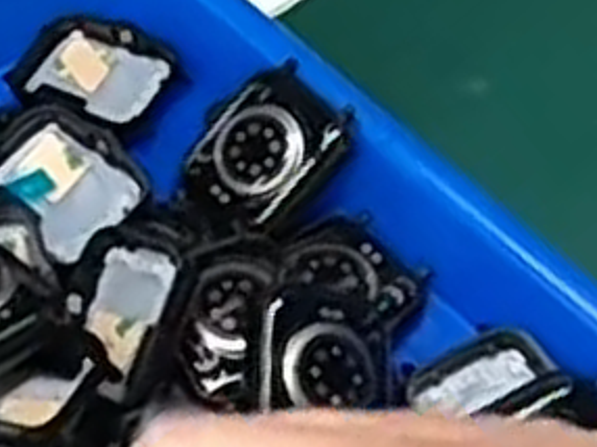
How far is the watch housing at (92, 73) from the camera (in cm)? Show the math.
Opposite edges: (25, 51), (164, 88)
True size ≈ 4.2 cm
Size in pixels = √((164 − 25)² + (88 − 51)²) = 144 px
Focal length ≈ 1480 px
Depth = focal length × true size / size in pixels = 1480 × 4.2 / 144 = 43.2 cm
